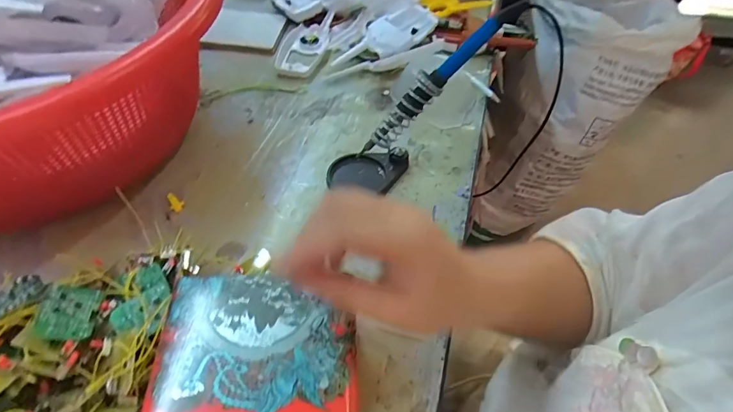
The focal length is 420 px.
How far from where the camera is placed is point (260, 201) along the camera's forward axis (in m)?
0.446

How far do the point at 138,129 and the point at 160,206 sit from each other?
0.086 meters

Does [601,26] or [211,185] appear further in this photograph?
[601,26]

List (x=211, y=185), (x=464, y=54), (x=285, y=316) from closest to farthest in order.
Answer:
1. (x=285, y=316)
2. (x=464, y=54)
3. (x=211, y=185)

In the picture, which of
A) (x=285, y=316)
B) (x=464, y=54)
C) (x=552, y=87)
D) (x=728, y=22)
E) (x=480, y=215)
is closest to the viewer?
(x=285, y=316)

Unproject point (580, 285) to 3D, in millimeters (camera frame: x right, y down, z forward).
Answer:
(162, 60, 308)

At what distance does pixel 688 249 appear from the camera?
24.5 centimetres

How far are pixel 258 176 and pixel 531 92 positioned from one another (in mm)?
775

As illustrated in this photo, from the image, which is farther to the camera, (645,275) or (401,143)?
(401,143)

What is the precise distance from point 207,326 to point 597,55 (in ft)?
2.804

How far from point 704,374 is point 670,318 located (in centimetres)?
4.4

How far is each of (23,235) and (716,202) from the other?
0.563 m

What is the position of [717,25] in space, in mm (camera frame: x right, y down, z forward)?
(1447, -745, 1672)

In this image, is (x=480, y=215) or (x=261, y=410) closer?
(x=261, y=410)

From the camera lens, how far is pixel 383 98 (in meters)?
0.558

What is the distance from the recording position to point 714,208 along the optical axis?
247mm

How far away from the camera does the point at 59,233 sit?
0.415 meters

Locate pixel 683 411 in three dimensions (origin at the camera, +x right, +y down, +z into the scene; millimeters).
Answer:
(150, 97, 189)

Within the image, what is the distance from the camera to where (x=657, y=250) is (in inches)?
10.48

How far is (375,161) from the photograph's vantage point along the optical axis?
47.1 centimetres

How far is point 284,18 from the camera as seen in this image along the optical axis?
0.664 metres

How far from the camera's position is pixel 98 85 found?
0.330 m

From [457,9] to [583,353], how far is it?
0.553 m
